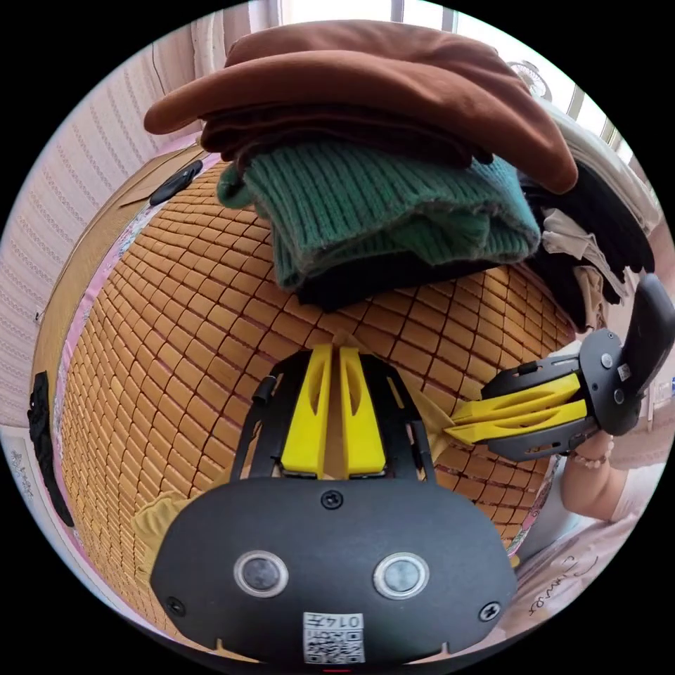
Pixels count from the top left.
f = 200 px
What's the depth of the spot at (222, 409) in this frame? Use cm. Close to 19.3 centimetres.
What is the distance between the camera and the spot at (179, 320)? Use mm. Looks like 222 millimetres.
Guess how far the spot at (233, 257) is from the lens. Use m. The camera is 0.249 metres from the spot at (233, 257).
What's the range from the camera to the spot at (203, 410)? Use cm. Roughly 19.1 centimetres.
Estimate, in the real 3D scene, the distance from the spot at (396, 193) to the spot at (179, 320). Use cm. I get 29.2 centimetres.
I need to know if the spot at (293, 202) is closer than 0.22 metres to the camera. yes
